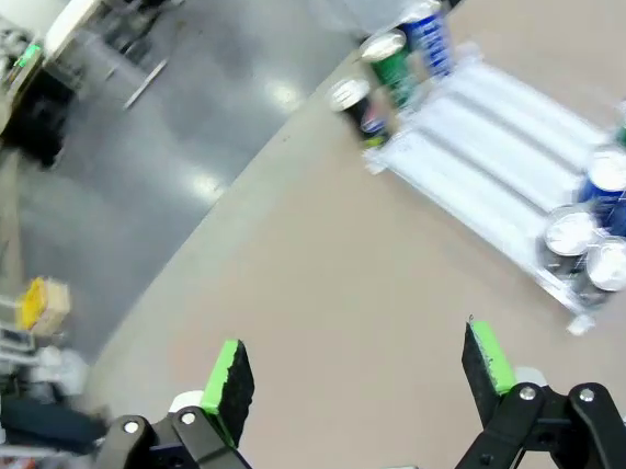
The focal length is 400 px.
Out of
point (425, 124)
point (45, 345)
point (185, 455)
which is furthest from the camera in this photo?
point (45, 345)

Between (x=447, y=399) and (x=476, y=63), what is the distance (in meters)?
0.489

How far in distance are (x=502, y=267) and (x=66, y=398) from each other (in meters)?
2.620

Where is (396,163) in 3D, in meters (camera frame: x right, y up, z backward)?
(0.120, 0.102, -0.558)

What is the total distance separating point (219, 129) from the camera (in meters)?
2.141

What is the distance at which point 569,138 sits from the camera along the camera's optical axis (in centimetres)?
44.2

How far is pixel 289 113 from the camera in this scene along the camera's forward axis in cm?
192.1

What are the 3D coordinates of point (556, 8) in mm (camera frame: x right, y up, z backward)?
(409, 382, -502)

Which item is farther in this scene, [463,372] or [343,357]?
[343,357]

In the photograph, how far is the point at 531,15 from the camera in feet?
1.715

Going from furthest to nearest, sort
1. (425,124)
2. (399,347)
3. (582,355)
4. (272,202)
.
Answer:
(272,202), (425,124), (399,347), (582,355)

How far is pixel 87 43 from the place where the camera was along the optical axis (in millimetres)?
2355

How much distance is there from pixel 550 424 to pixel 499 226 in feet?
1.349

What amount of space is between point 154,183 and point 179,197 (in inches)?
11.76

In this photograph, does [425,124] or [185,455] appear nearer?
[185,455]

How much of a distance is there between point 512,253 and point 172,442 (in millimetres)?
447

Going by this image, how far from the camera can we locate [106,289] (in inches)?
85.98

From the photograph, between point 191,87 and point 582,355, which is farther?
point 191,87

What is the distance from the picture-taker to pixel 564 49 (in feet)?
1.577

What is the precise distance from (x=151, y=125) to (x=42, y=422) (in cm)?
198.7

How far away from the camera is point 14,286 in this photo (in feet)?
9.690

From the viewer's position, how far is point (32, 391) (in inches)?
80.47

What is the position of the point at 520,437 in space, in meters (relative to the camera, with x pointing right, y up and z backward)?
(0.052, -0.052, -0.082)
